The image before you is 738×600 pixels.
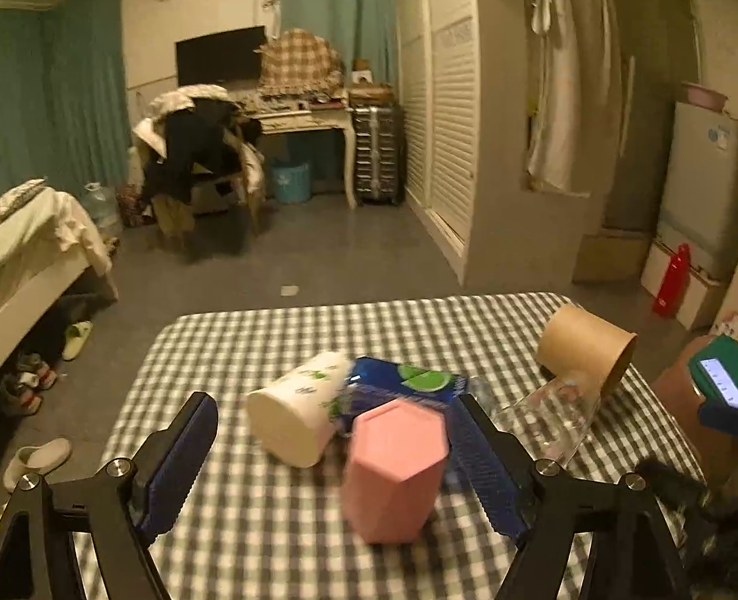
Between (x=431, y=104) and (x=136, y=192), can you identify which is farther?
(x=136, y=192)

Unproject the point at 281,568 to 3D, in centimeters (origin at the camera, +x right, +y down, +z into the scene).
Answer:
(-5.2, 17.6, 17.1)

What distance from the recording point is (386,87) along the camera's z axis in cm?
200.3

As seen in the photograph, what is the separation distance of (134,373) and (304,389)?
1.077 meters

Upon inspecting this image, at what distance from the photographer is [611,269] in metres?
1.516

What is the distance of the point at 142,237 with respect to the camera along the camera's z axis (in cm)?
204.3

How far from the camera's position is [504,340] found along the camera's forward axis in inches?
15.02

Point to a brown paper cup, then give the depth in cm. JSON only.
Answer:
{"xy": [583, 351], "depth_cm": 27.3}

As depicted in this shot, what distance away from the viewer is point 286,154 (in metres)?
2.487

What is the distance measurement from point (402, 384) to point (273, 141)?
264.3 centimetres

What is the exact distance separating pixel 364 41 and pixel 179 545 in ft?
9.394

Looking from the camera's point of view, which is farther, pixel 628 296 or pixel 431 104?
pixel 431 104

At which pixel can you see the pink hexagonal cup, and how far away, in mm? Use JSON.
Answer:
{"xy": [393, 473], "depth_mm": 151}

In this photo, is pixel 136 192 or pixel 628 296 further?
pixel 136 192

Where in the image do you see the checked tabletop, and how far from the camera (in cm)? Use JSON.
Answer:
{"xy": [244, 555], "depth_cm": 17.6}

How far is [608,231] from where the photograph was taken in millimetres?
1407

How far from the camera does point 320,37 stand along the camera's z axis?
202.2cm

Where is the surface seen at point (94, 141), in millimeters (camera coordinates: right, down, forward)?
(-2494, -1512, 2202)

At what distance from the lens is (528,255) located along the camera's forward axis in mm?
1396

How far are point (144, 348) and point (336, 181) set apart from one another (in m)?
1.924
